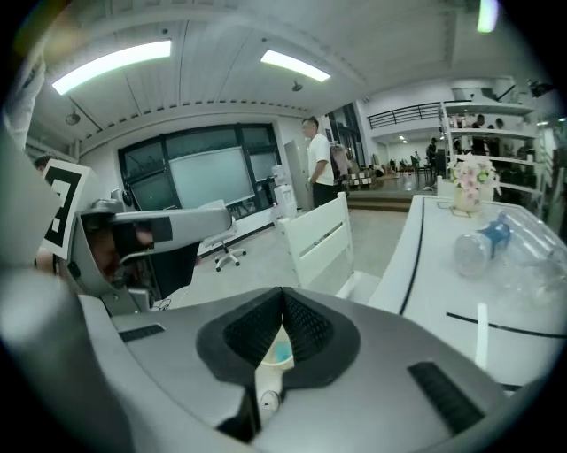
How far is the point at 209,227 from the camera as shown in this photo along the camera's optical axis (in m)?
0.102

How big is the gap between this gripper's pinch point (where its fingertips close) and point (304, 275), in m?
0.321

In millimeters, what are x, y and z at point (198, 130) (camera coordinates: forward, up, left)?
(2163, 1970, 1822)

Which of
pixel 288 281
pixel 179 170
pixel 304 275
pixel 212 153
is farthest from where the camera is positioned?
pixel 212 153

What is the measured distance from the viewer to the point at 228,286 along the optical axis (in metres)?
1.400

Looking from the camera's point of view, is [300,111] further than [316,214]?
Yes

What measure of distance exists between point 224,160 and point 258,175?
0.862 meters

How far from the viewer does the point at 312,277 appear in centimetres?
42.6

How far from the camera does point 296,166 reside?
3.017 m

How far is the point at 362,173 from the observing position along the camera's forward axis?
3322 millimetres

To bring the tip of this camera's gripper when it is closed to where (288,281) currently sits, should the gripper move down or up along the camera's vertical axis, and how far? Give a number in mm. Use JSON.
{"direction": "down", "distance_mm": 541}

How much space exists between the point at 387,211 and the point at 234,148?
3587 millimetres

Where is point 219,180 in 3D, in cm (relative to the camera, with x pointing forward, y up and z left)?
(260.7, 94.4, 142.1)

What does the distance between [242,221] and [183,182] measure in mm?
1441

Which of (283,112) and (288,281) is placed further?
(283,112)

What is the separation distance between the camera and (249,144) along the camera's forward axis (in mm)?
2918

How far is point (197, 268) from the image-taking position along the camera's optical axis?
190.7cm

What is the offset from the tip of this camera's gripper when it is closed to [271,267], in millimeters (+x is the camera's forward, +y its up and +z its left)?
(1491, -490, 167)

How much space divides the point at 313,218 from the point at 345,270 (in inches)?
42.50

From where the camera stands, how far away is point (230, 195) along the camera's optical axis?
9.179 feet

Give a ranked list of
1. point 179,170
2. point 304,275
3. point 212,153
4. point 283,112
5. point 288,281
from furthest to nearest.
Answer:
point 283,112 > point 212,153 > point 179,170 > point 288,281 > point 304,275

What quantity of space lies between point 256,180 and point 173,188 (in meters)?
1.816

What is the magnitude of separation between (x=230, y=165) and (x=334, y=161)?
2.980 m

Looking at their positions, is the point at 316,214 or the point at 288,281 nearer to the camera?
the point at 316,214

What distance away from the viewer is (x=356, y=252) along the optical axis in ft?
4.756

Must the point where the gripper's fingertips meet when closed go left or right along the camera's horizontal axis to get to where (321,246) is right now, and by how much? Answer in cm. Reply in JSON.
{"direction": "right", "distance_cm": 13.4}

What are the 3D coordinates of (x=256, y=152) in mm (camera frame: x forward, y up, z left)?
(3021, 1767, 719)
